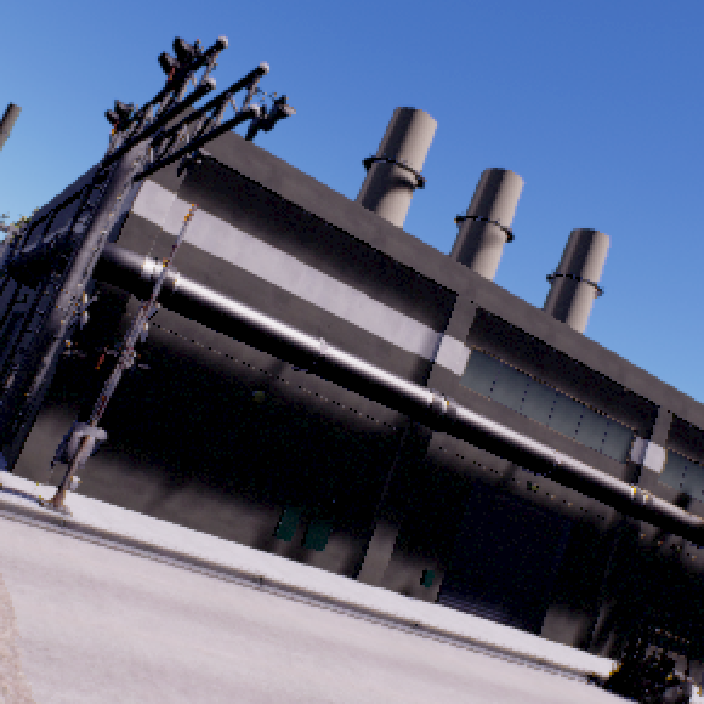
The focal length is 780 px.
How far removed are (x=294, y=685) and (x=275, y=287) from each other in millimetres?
13167

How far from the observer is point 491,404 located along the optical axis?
27688mm

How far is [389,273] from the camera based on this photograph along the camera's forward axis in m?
25.3

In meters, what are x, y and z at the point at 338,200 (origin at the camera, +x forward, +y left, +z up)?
(23.93, 0.44, 4.76)

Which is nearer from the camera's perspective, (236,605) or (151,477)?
(236,605)

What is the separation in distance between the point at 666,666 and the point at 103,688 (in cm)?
2166

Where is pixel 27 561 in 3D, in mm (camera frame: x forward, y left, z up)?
(13454, 5556, -3559)

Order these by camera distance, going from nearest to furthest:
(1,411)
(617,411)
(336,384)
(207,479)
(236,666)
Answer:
(236,666) → (1,411) → (207,479) → (336,384) → (617,411)

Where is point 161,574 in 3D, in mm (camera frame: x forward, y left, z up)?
(16553, 4017, -4620)

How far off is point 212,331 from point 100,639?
12.4 metres

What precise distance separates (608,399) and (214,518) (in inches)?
638

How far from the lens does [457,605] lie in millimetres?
27723

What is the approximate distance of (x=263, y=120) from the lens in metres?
12.9

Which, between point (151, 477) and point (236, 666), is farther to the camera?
point (151, 477)

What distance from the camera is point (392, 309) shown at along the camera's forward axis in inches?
1002

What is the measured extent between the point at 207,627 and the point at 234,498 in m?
9.37

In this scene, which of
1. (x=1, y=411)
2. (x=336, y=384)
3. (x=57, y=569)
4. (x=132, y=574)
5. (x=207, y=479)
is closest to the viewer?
(x=57, y=569)

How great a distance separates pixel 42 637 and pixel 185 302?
37.8 feet

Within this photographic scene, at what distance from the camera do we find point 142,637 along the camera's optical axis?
1181cm

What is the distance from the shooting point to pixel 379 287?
25179mm

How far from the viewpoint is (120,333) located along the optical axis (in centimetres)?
2119

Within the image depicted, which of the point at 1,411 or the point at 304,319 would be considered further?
the point at 304,319

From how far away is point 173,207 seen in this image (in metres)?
21.7
